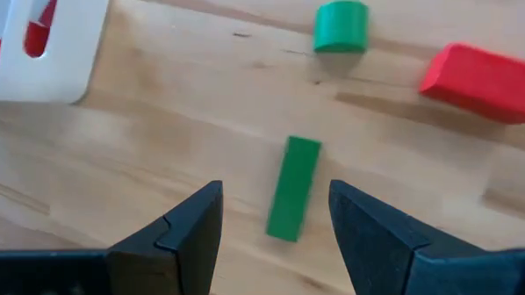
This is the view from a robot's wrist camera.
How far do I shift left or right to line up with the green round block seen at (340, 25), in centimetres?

right by 5.0

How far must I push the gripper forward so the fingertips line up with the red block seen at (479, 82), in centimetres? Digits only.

7.4

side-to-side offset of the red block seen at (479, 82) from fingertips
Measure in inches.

right by 4.9

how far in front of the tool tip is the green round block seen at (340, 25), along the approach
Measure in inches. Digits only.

4.6

